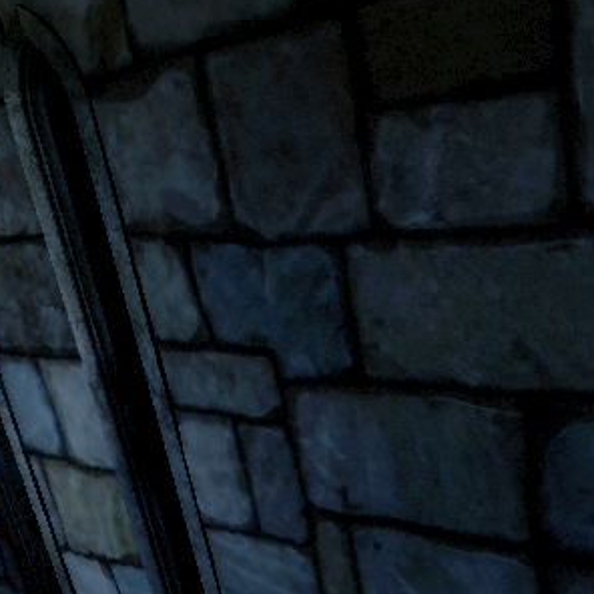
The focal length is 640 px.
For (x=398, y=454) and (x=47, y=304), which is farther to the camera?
(x=47, y=304)

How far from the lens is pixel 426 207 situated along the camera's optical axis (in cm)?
149

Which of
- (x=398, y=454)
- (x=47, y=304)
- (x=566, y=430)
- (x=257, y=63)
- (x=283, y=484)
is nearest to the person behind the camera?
(x=566, y=430)

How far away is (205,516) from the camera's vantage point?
2314mm

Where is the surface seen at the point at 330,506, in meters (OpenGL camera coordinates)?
(0.11, -0.65, -1.96)

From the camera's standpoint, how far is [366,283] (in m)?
1.64

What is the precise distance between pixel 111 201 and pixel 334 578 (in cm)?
138

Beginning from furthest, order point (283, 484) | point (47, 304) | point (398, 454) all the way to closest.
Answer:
point (47, 304)
point (283, 484)
point (398, 454)

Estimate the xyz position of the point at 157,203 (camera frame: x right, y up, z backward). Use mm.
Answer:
(-401, 272, -1953)

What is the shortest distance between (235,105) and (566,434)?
1.16 meters

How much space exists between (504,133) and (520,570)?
1137mm

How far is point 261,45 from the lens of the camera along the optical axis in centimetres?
159

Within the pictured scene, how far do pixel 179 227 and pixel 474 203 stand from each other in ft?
3.00

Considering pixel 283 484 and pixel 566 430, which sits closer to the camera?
pixel 566 430

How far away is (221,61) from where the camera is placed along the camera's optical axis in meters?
1.67

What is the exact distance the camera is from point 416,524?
179 cm

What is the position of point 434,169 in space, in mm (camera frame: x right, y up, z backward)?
(318, 287, -1438)

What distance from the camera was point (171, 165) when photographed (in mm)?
1878

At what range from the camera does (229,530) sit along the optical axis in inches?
89.1

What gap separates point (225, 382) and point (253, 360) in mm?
156

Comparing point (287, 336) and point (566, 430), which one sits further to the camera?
point (287, 336)

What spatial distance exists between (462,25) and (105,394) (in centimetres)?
174

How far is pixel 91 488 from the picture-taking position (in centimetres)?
267
